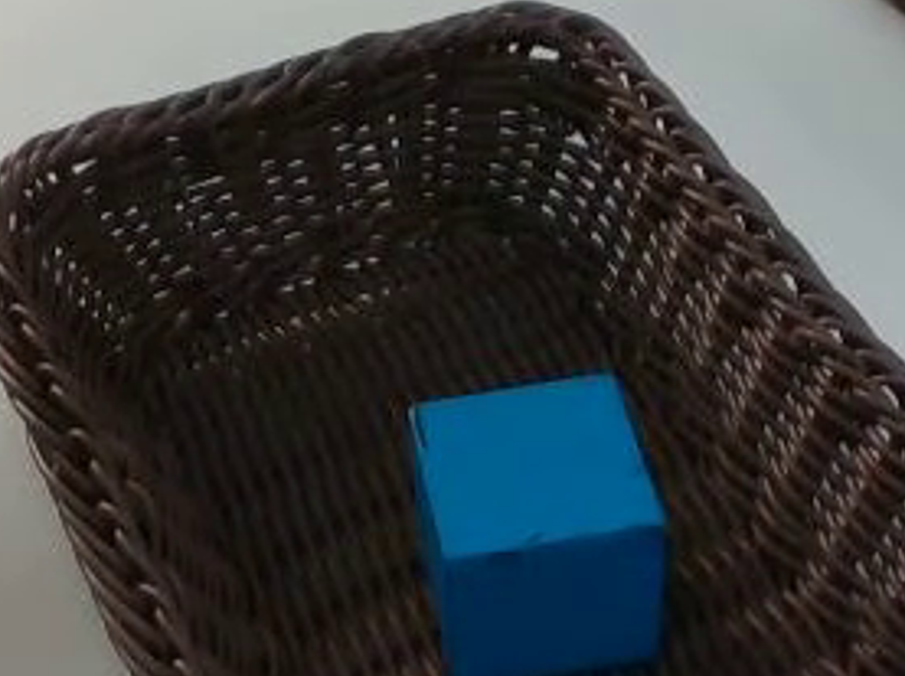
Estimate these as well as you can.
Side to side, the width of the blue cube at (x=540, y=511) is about 2.1 in.
